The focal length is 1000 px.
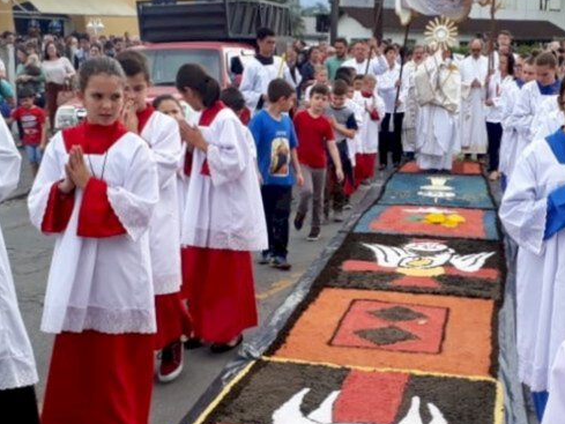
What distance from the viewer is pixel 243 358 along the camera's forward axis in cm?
599

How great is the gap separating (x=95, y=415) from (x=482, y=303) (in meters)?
3.54

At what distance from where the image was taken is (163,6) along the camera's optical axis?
15.9m

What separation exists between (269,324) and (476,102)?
9281mm

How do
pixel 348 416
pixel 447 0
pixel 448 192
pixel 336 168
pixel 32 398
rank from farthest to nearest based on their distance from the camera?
pixel 447 0 > pixel 448 192 > pixel 336 168 > pixel 348 416 > pixel 32 398

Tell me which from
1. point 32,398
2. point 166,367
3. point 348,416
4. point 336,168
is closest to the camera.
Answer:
point 32,398

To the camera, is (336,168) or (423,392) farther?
(336,168)

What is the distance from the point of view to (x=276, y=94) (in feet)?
27.0

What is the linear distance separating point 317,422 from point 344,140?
7461mm

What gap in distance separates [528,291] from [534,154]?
65 cm

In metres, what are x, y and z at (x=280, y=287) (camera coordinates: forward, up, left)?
(8.11, -0.61, 0.02)

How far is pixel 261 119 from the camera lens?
8.29 m

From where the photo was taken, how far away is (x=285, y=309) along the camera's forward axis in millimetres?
6995

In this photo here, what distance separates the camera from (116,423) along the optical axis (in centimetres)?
451

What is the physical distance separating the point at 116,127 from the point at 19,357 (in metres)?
1.21

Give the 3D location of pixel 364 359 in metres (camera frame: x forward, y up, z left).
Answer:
(5.96, -0.89, -0.49)

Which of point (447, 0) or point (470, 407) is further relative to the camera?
point (447, 0)

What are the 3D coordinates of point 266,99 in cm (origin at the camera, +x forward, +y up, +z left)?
(856, 94, 13)

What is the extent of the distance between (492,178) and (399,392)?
347 inches

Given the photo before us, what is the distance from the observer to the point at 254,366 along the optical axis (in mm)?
5819

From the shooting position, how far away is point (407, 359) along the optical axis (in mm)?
5952

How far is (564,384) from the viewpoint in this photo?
194cm

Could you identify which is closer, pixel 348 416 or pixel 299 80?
pixel 348 416
